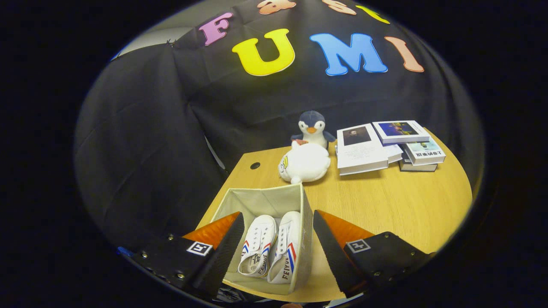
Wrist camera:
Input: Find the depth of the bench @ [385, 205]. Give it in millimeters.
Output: 292
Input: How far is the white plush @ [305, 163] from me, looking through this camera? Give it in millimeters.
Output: 458
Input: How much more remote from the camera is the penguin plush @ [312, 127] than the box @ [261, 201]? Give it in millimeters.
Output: 167
